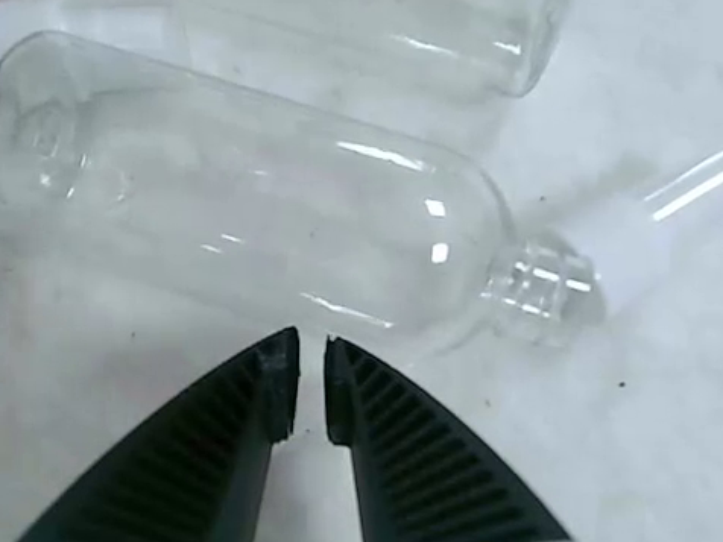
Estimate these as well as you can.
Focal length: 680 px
Depth of the spot at (29,492) from the viewer in centimetres?
14.1
Report the depth value at the spot at (439,488). Answer in centimetres.
9.5
how far is it the spot at (442,29) to the spot at (29,492)
Answer in centimetres.
14.3
